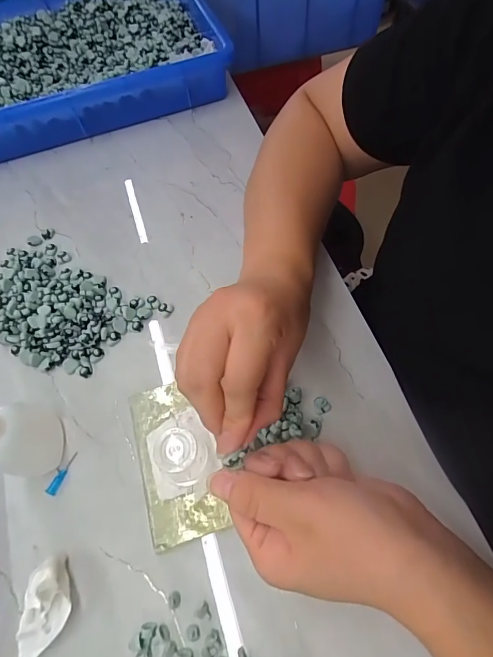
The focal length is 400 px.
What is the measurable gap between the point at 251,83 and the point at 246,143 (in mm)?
714

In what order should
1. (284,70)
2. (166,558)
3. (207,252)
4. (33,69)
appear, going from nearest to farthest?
(166,558) < (207,252) < (33,69) < (284,70)

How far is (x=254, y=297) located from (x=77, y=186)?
0.31 metres

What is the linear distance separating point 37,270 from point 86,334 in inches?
3.45

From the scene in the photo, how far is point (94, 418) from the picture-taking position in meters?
0.32

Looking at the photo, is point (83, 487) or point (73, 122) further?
point (73, 122)

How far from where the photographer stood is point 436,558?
196 mm

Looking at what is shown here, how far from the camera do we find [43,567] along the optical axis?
0.873ft

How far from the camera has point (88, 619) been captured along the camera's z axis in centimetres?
27.1

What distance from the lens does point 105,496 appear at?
29.8cm

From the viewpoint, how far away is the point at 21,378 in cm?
33.3

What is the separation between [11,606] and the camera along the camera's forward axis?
27.9 centimetres

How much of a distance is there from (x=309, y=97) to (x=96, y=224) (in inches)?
9.43

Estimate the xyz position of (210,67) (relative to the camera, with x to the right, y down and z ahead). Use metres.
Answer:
(-0.038, -0.286, 0.401)

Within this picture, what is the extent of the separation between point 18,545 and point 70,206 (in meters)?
0.30

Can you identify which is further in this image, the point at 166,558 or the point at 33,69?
the point at 33,69

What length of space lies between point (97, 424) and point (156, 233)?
0.18 metres

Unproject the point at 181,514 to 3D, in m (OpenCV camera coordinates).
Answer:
(-0.043, 0.120, 0.286)

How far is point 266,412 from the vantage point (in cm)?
23.2

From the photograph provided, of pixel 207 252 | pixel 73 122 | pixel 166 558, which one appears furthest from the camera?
pixel 73 122

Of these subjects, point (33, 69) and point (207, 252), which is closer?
point (207, 252)

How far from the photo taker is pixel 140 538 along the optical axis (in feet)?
0.94

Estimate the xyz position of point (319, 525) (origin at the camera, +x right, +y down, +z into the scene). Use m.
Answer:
(0.035, 0.090, 0.200)
